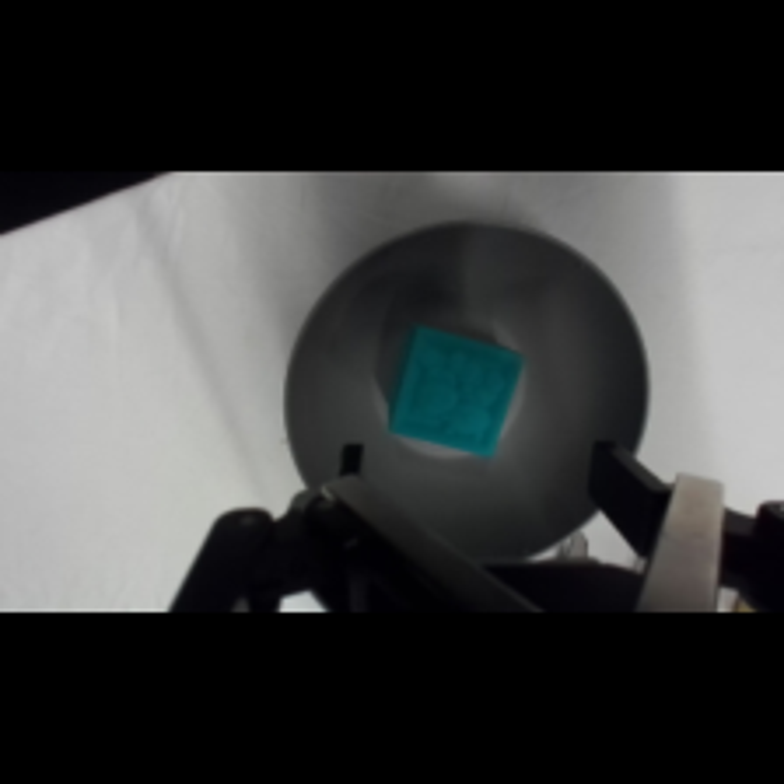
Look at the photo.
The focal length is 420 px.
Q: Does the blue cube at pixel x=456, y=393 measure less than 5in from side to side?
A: yes
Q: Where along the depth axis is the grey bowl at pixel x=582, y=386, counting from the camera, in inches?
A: 9.1in
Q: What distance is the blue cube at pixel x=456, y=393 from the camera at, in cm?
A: 22.0cm
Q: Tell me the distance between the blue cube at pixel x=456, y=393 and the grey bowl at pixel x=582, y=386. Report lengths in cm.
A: 7.2cm
